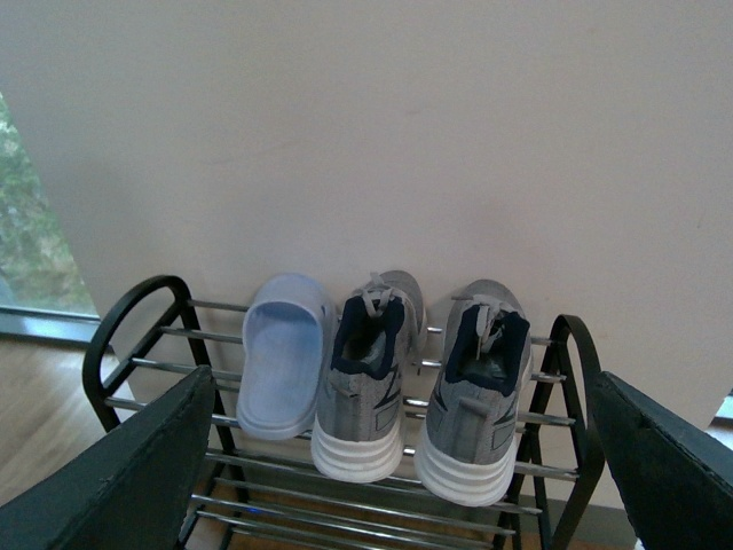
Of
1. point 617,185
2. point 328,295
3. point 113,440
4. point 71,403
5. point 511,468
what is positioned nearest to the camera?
point 113,440

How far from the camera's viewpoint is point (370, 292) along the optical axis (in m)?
0.426

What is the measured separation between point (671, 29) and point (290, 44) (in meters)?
0.360

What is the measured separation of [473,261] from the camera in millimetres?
555

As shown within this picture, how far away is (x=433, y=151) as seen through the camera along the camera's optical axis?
49.9cm

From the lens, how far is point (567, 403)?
1.573 ft

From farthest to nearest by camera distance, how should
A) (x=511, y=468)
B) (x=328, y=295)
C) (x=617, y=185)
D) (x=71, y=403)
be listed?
(x=71, y=403), (x=328, y=295), (x=617, y=185), (x=511, y=468)

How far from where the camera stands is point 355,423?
1.254 feet

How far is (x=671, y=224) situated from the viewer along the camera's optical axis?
49.5cm

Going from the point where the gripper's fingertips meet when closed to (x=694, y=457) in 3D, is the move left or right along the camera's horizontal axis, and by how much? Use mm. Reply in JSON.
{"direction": "right", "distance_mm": 44}

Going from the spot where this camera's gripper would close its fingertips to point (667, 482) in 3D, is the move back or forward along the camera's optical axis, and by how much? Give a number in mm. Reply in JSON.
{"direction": "back", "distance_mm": 24}

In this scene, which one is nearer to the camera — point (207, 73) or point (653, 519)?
point (653, 519)

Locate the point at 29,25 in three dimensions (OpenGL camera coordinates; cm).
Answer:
(-36.9, 27.8, -49.5)

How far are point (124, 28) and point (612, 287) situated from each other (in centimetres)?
62.1

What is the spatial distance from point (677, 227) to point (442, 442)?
362 millimetres

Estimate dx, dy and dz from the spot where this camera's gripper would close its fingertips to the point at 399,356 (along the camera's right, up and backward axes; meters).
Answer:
(0.020, -0.044, -0.298)

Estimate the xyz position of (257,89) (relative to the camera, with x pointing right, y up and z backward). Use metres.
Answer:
(-0.120, 0.208, -0.497)

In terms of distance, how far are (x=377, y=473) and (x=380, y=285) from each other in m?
0.173

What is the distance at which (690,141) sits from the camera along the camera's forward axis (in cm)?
45.2

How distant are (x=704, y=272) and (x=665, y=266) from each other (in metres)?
0.043

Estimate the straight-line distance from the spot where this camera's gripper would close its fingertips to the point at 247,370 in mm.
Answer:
417

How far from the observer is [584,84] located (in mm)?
443

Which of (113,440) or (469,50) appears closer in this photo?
(113,440)

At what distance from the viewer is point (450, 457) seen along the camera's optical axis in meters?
0.363

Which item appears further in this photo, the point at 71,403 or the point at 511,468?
the point at 71,403

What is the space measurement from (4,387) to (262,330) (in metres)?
1.100

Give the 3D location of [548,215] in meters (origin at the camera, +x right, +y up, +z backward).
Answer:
(0.205, 0.073, -0.514)
